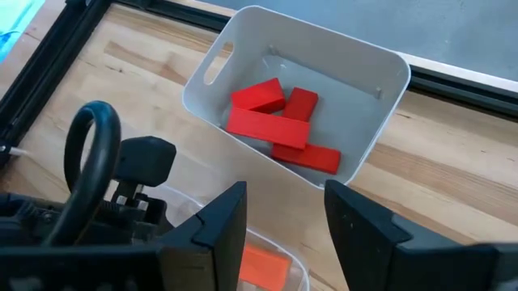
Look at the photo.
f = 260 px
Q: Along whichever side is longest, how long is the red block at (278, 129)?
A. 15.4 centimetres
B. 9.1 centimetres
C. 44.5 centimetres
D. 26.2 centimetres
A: B
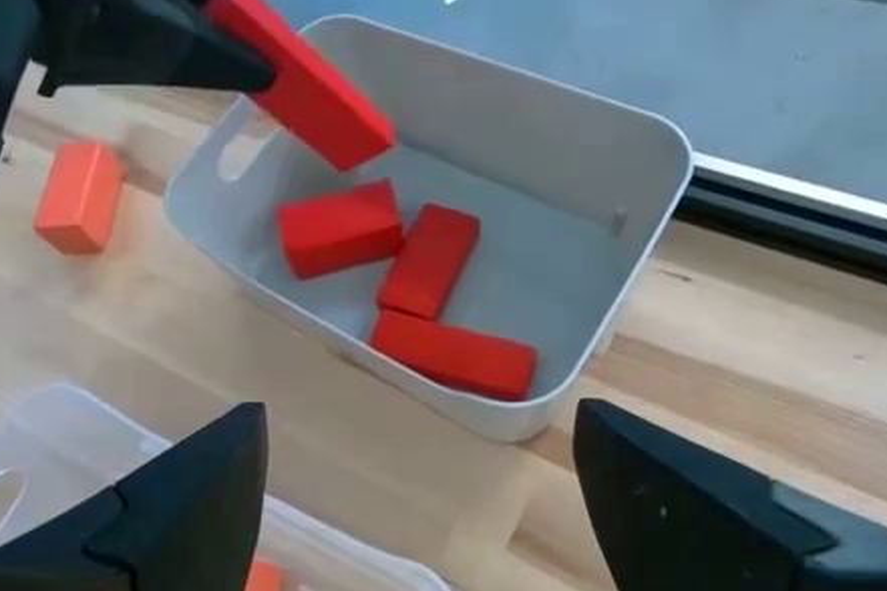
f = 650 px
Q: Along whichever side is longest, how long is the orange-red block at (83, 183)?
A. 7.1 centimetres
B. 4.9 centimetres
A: A
